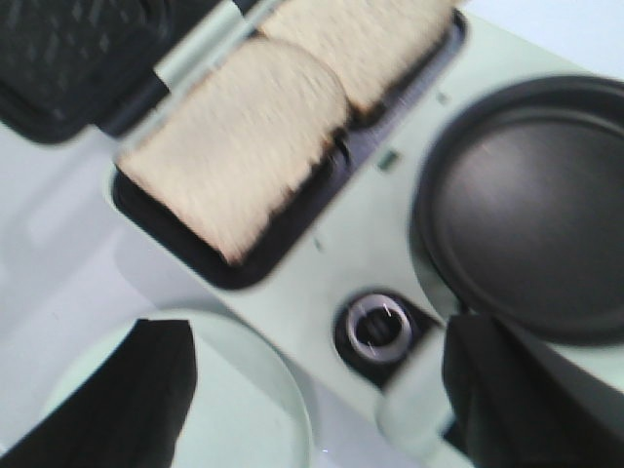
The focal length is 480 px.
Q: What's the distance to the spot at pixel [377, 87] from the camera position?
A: Roughly 314 millimeters
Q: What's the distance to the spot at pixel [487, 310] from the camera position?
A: Roughly 252 millimeters
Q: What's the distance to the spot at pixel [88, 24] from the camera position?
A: Roughly 284 millimeters
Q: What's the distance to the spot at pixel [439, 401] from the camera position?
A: Roughly 219 millimeters
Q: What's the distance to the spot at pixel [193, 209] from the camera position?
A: Roughly 283 millimeters
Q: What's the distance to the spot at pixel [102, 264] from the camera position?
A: Roughly 368 millimeters
